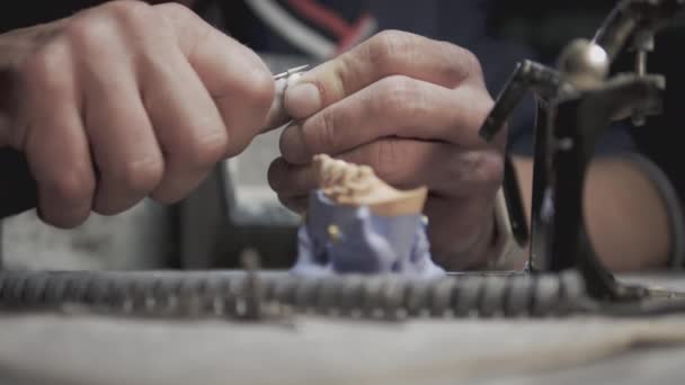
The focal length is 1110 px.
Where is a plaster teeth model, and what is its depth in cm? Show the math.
Pixel: (363, 225)
Edge pixels: (309, 206), (444, 271)
Apparent size = √((444 - 309)² + (271 - 206)²) = 150 px
Physical size ≈ 6.2 cm
Distance from the camera = focal length × physical size / apparent size = 1110 × 6.2 / 150 = 45.9 cm
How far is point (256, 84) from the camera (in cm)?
55.6
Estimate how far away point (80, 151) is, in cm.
51.3
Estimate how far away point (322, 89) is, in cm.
59.7
